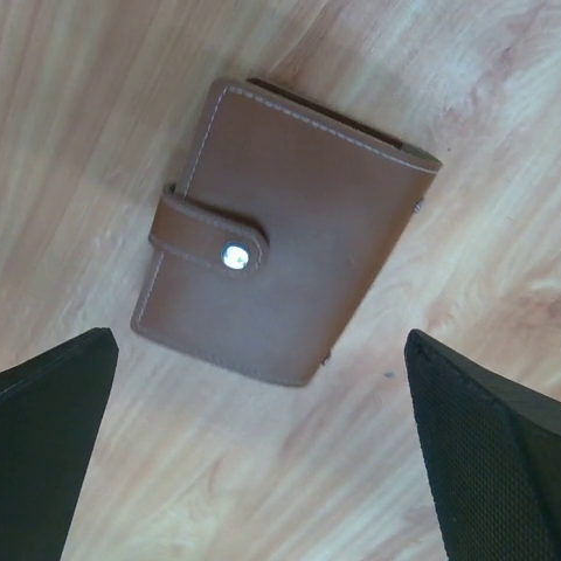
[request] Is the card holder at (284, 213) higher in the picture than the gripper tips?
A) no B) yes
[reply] B)
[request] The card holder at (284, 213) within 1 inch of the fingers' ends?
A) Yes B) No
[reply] B)
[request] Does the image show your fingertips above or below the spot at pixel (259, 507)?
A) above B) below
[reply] A)
